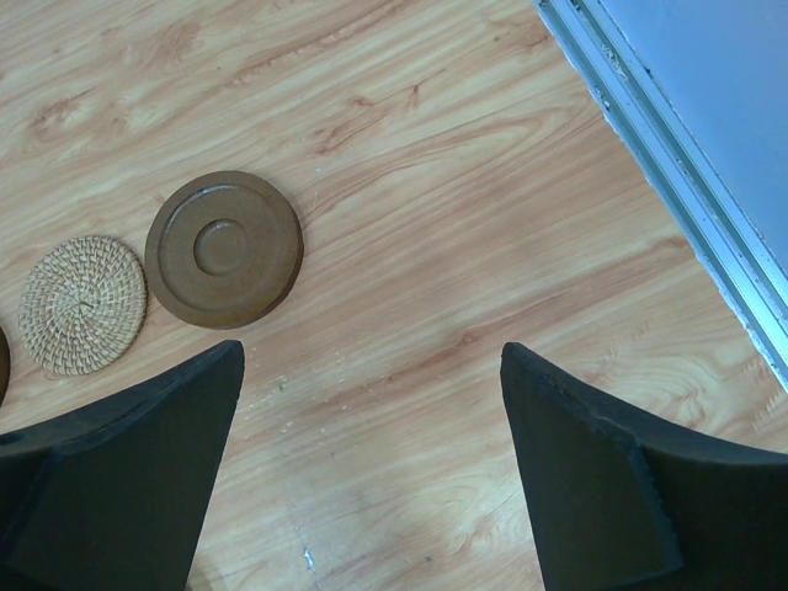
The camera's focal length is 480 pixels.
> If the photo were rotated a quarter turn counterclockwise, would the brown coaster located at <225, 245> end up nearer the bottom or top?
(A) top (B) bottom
(B) bottom
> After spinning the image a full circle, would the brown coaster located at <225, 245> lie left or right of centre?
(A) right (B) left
(B) left
